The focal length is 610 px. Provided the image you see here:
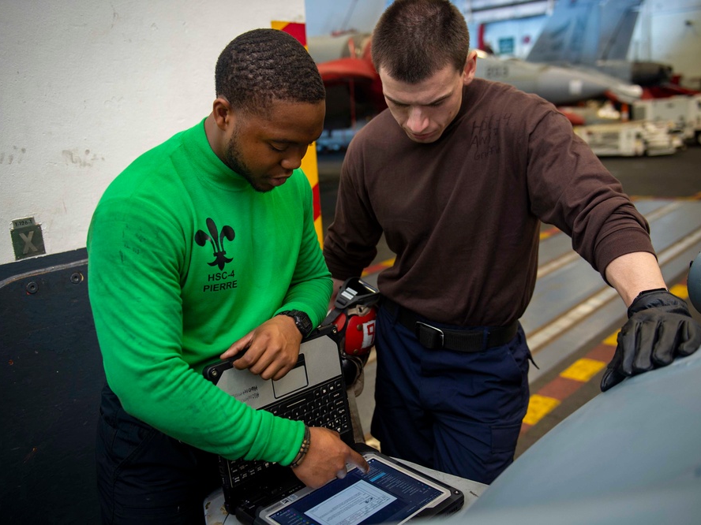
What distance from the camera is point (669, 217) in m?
7.47

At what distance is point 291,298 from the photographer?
143 centimetres

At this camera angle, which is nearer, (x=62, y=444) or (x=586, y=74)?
(x=62, y=444)

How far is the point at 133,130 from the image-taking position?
1992 millimetres

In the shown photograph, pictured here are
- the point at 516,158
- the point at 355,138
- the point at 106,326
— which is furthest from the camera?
the point at 355,138

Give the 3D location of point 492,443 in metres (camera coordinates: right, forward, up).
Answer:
(0.42, 1.80, -0.54)

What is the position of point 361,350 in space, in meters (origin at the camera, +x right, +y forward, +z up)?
(0.03, 1.83, -0.27)

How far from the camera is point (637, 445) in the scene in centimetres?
66

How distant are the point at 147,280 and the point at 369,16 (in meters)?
8.99

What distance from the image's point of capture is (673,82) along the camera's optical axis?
21.3 m

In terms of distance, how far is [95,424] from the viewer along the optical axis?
201 centimetres

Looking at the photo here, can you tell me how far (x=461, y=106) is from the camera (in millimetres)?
1769

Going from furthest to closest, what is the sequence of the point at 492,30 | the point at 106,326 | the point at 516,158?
the point at 492,30 → the point at 516,158 → the point at 106,326

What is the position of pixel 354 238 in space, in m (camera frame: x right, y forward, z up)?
(0.01, 2.07, 0.08)

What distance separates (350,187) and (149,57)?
79cm

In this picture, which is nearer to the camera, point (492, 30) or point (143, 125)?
point (143, 125)

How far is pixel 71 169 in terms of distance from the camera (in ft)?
6.10

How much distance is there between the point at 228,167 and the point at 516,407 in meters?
1.18

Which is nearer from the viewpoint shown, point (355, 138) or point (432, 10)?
point (432, 10)

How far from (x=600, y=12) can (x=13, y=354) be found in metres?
20.5

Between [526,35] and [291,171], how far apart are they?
24.1 metres

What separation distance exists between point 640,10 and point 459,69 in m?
24.4

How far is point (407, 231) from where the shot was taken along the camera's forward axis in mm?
1845
